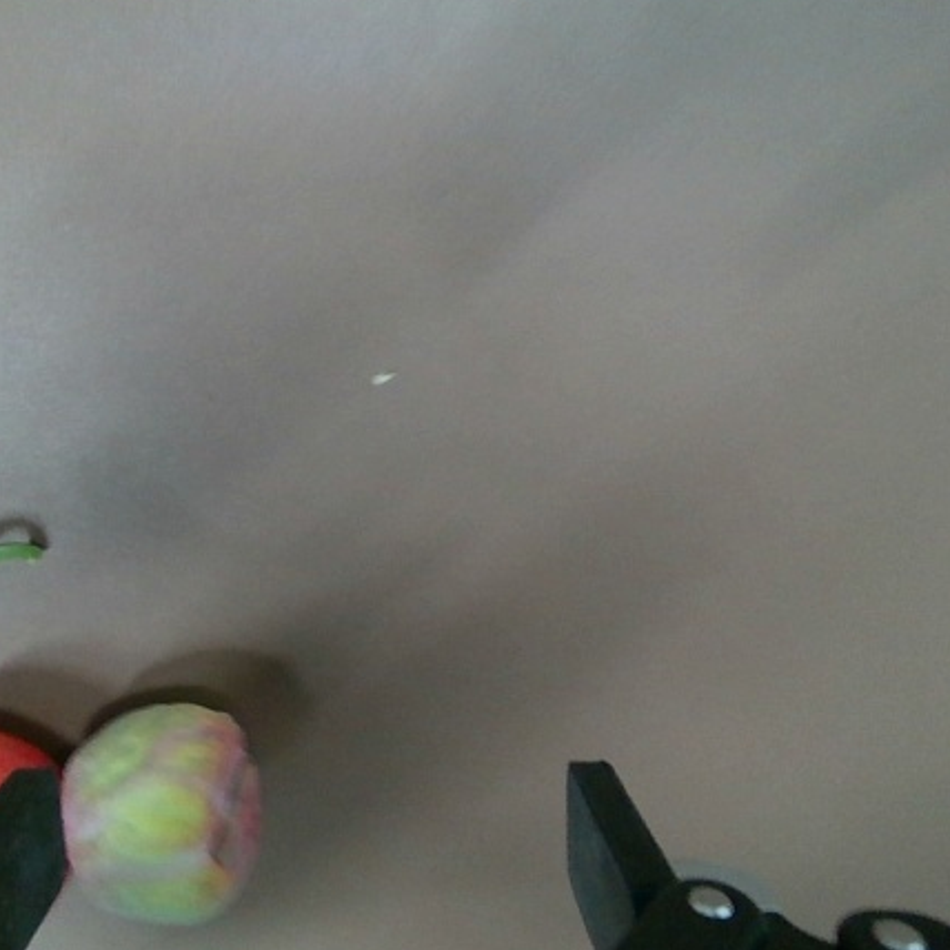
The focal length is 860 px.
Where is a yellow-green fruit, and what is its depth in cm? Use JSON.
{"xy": [160, 806], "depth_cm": 29.1}
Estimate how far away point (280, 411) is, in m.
0.290
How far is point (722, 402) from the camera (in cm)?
29.2
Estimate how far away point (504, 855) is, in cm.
38.4
